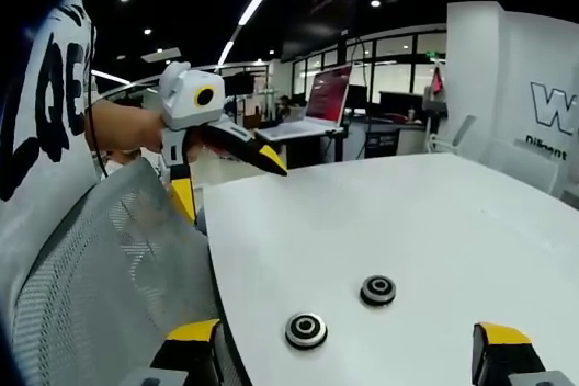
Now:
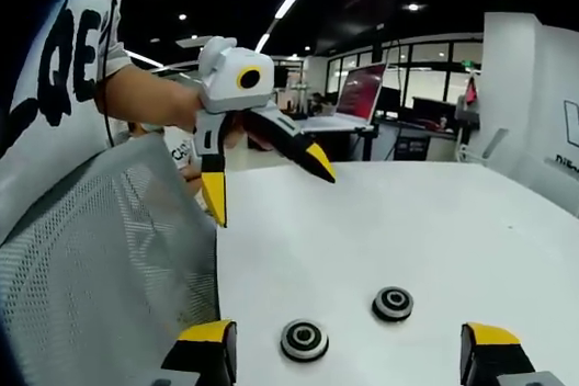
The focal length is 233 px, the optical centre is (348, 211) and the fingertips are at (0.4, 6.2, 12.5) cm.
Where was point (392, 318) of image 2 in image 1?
[378, 302]
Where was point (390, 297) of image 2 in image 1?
[375, 284]
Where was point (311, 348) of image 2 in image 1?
[312, 336]
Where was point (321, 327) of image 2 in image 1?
[319, 317]
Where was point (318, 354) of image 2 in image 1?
[319, 341]
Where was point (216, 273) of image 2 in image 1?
[214, 281]
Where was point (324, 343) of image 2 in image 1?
[323, 331]
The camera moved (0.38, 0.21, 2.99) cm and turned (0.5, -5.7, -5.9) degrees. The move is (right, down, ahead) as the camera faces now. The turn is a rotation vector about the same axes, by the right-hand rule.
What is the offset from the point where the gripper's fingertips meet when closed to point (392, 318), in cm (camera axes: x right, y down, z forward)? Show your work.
Same point in image 1: (378, 302)
Lens distortion: small
With the camera's turn undone = (378, 302) rotated by (-0.5, 5.7, 5.9) degrees = (392, 310)
Parallax in y = 310 - 318 = -8 px, too small to triangulate
Depth by eye ≈ 22.0 cm
Right of the camera ≈ 4.5 cm
Down from the camera ≈ 11.1 cm
From the fingertips = (right, down, depth) - fingertips = (4.5, 11.1, 22.0) - (0.4, 6.2, 12.5) = (4.1, 4.9, 9.5) cm
Between the fingers? no
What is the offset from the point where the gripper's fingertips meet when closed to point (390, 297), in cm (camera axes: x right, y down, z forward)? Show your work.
Same point in image 1: (375, 284)
Lens distortion: small
With the camera's turn undone = (375, 284) rotated by (-0.5, 5.7, 5.9) degrees = (391, 291)
Parallax in y = 291 - 297 = -6 px, too small to triangulate
Depth by eye ≈ 23.6 cm
Right of the camera ≈ 4.6 cm
Down from the camera ≈ 9.3 cm
From the fingertips = (right, down, depth) - fingertips = (4.6, 9.3, 23.6) - (0.4, 6.2, 12.5) = (4.2, 3.1, 11.1) cm
Between the fingers? no
